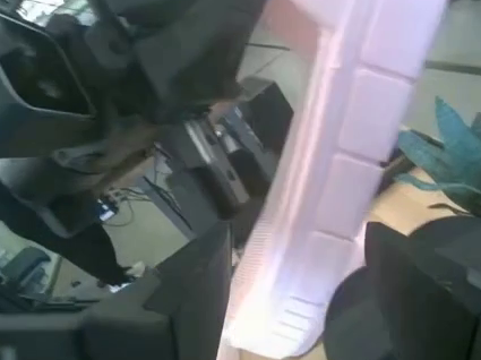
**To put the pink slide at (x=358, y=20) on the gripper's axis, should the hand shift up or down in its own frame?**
up

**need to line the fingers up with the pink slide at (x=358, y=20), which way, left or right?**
right

